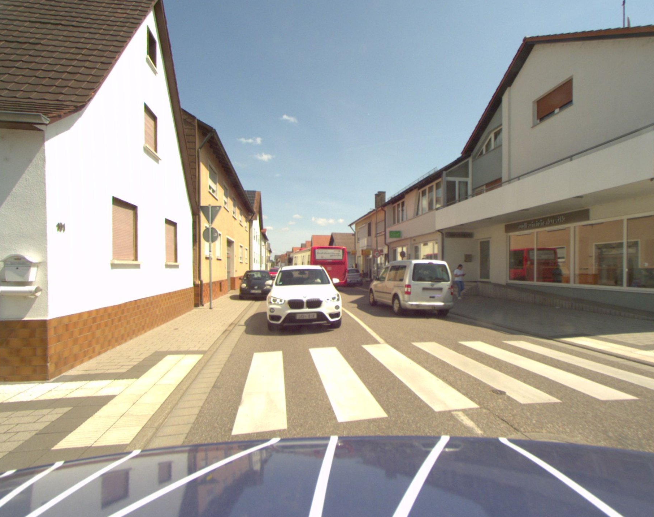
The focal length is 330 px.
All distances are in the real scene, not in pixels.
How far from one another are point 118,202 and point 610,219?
13.9 m

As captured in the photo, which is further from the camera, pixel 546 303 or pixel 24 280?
pixel 546 303

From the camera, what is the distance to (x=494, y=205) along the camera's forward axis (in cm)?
1298

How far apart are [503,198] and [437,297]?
5.74m

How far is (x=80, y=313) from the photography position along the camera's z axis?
5267 millimetres

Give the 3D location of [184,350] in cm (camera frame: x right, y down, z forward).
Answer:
(-289, 187, 671)

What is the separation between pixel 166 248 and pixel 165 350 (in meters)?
3.74

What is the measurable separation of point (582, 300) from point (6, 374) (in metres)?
15.2

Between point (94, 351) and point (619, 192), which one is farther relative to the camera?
point (619, 192)

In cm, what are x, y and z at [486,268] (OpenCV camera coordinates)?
(913, 57, 1843)

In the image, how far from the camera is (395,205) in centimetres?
2667

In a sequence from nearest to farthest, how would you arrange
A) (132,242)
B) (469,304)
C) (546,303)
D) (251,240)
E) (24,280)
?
(24,280) → (132,242) → (546,303) → (469,304) → (251,240)

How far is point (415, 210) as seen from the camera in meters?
22.2

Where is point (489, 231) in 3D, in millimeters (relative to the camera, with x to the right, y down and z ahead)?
(8496, -1419, 16996)

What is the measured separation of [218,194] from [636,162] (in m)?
15.9

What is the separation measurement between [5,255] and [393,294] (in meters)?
9.03

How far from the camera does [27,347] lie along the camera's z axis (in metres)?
4.33

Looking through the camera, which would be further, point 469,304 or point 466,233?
point 466,233

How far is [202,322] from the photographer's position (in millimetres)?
9936

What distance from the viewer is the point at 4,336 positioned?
4.31 meters

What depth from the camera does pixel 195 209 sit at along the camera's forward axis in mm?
11678

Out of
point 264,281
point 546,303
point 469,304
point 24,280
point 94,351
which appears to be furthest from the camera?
point 264,281

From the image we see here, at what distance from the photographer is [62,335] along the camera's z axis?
4801 millimetres
